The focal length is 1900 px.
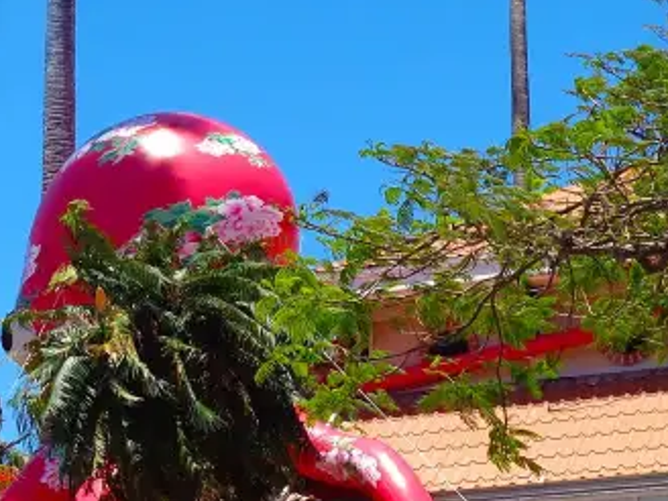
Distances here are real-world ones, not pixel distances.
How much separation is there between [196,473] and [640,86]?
19.1 ft

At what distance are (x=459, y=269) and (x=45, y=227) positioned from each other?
7381 millimetres

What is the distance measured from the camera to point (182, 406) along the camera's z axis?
615 inches

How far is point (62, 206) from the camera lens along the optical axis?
60.7 feet

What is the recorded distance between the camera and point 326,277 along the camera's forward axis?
554 inches

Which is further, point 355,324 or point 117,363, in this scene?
point 117,363

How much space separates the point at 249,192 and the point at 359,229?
5825 mm

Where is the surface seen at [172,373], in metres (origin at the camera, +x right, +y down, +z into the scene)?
(-1.34, 1.02, 15.78)

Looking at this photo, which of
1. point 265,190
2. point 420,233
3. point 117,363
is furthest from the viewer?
point 265,190

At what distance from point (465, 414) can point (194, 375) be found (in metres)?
3.29

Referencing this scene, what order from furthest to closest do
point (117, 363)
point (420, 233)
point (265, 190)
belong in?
point (265, 190) > point (117, 363) > point (420, 233)

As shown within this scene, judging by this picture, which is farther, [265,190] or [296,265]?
[265,190]

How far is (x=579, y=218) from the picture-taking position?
11.9m

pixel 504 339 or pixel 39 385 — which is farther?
pixel 39 385

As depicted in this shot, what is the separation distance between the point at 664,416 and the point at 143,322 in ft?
15.8

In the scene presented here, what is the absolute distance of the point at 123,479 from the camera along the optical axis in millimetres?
15691

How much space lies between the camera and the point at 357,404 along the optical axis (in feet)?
44.4

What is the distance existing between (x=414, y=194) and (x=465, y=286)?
114 centimetres

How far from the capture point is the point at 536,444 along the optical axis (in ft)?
56.1

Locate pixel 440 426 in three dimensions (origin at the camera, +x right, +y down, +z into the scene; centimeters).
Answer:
(103, 169, 1842)

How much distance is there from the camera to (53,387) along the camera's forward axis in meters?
15.2

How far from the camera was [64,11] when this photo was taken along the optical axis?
23.0 meters

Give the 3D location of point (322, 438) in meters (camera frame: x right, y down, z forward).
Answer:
(-0.09, 1.59, 16.13)
